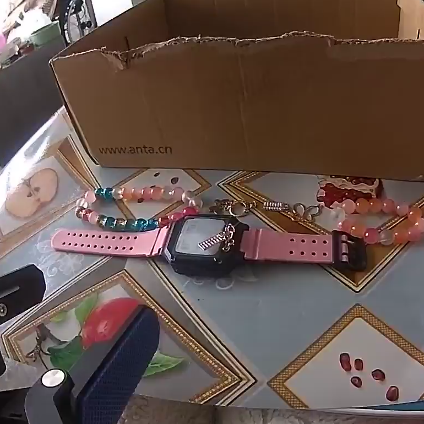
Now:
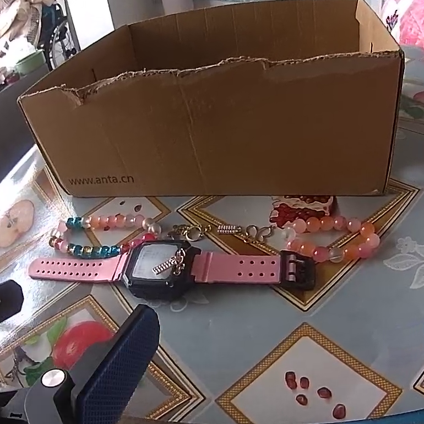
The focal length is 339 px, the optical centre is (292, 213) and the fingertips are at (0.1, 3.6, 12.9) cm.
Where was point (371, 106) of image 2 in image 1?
out of view
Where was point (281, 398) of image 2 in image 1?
[336, 380]
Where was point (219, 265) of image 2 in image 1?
[269, 243]
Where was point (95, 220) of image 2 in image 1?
[128, 191]
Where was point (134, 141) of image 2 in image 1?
[178, 110]
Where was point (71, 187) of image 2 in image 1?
[101, 156]
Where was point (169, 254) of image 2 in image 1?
[216, 229]
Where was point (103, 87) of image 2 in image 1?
[151, 52]
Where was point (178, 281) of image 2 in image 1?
[226, 258]
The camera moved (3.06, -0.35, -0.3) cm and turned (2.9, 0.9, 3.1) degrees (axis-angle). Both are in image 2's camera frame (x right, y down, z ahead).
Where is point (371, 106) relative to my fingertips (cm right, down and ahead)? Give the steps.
Same point in image 1: out of view, so can't triangulate
Depth ≈ 20.5 cm
Right of the camera ≈ 5.1 cm
Down from the camera ≈ -6.9 cm
Offset = (right, down, depth) - fingertips = (5.1, -6.9, 20.5) - (0.1, 3.6, 12.9) = (5.0, -10.5, 7.6) cm
Between the fingers? no
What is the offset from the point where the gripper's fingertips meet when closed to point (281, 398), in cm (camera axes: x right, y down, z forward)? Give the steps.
Same point in image 1: (336, 380)
Lens distortion: too large to triangulate
Depth ≈ 15.8 cm
Right of the camera ≈ -0.6 cm
Down from the camera ≈ 9.6 cm
Offset = (right, down, depth) - fingertips = (-0.6, 9.6, 15.8) - (0.1, 3.6, 12.9) = (-0.7, 6.0, 2.9) cm
Between the fingers? no
